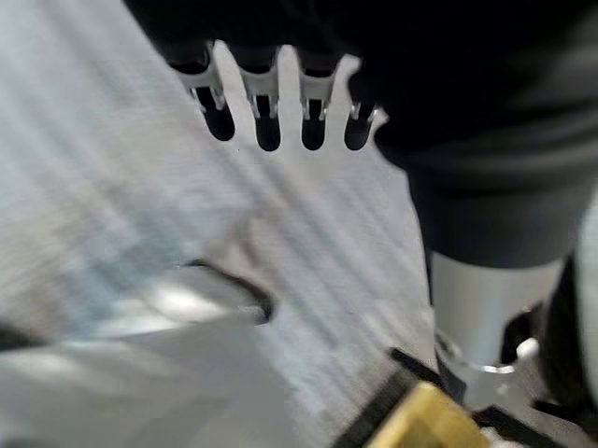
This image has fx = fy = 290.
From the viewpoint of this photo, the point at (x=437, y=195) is 0.07 m away.
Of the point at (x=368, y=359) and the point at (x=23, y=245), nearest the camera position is the point at (x=23, y=245).
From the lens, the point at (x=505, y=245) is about 0.06 m away.
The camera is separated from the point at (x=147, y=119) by 0.52 m.
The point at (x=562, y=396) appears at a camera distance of 0.87 m.
